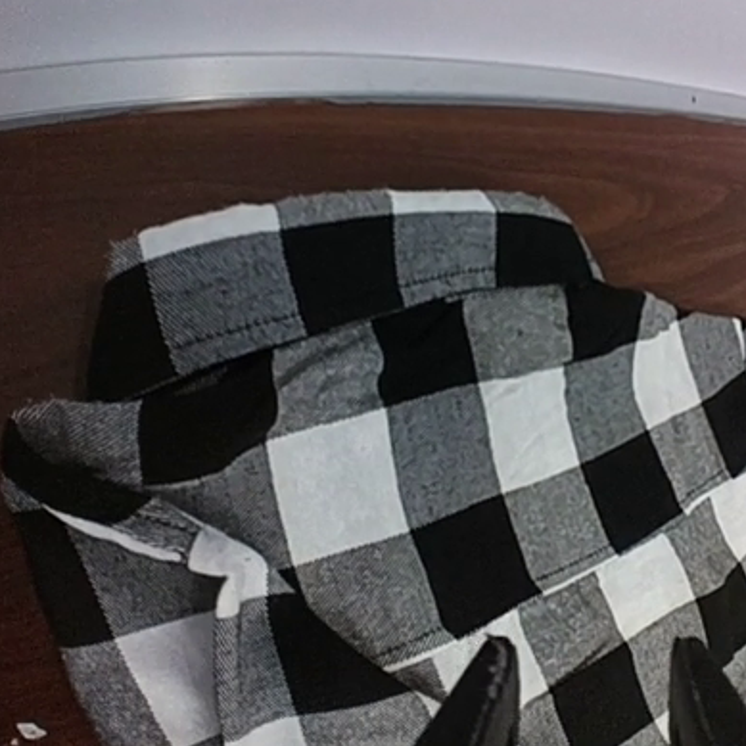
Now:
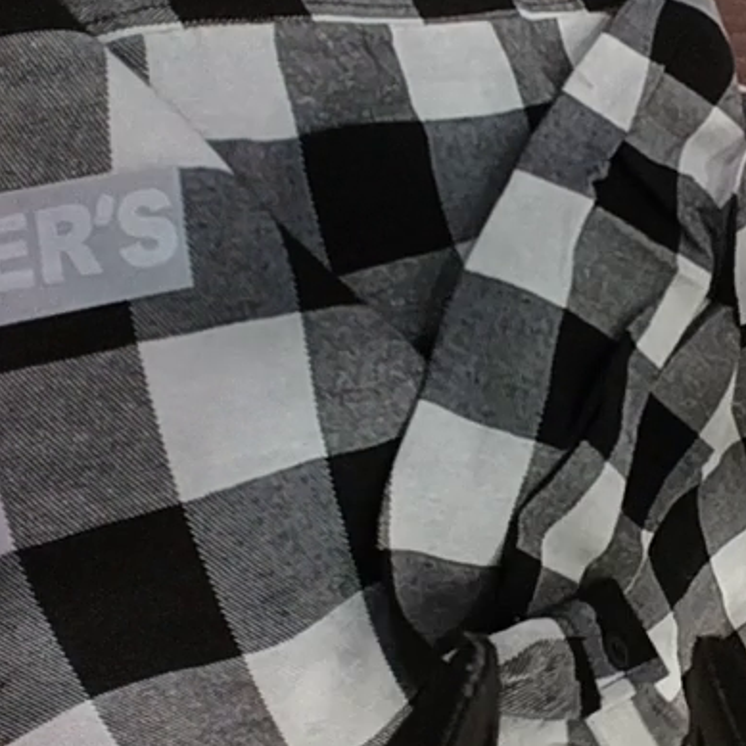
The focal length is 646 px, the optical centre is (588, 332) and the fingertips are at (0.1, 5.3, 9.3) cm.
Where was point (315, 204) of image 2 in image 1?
[564, 729]
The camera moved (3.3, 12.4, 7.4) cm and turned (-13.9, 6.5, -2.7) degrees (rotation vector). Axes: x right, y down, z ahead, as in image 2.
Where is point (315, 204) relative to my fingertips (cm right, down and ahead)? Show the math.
In image 1: (564, 729)
Lens distortion: too large to triangulate
Depth: about 15.7 cm
Right of the camera: about -7.1 cm
Down from the camera: about -3.4 cm
From the fingertips = (right, down, depth) - fingertips = (-7.1, -3.4, 15.7) - (0.1, 5.3, 9.3) = (-7.2, -8.7, 6.4) cm
Between the fingers? no
